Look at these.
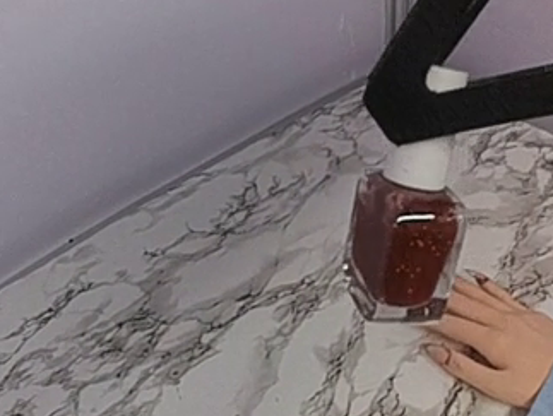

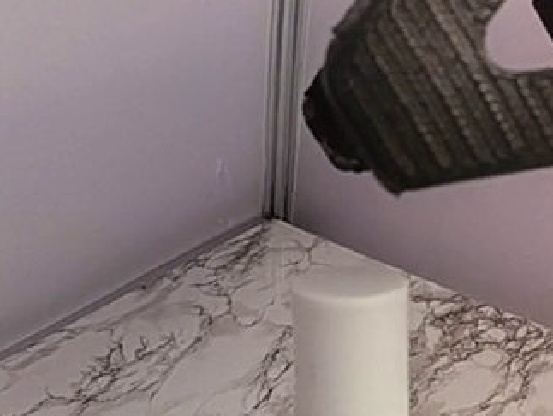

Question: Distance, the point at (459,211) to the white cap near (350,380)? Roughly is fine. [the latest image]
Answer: around 649 mm

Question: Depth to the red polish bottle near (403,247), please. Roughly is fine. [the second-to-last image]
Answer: around 133 mm

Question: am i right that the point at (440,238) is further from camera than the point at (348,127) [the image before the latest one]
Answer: no

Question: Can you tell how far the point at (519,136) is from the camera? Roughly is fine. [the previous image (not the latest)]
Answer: around 665 mm

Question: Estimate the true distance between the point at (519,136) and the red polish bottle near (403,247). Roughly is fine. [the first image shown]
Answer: around 603 mm

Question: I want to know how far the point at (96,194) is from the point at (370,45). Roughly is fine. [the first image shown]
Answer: around 452 mm

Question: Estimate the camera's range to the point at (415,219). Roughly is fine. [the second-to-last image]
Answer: around 132 mm

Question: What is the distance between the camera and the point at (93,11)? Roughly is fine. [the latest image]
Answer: around 539 mm

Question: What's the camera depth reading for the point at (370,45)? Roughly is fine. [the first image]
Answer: around 827 mm

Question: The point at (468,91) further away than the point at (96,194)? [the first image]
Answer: no

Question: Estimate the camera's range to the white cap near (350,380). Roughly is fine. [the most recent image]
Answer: around 70 mm

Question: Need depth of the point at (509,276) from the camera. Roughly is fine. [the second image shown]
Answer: around 661 mm

